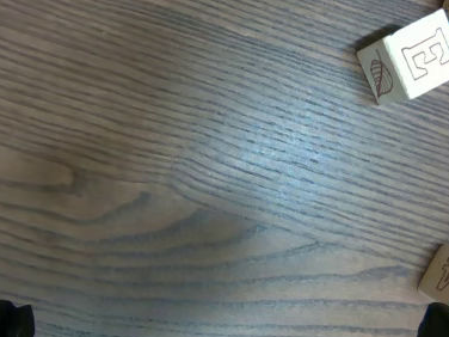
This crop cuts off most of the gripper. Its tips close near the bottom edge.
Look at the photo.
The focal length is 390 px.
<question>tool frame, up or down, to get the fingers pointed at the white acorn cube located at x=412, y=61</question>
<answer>up</answer>
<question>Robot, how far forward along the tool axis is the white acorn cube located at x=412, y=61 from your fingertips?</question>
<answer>0.109 metres</answer>
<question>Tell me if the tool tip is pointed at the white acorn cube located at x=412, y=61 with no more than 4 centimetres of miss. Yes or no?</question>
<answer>no</answer>
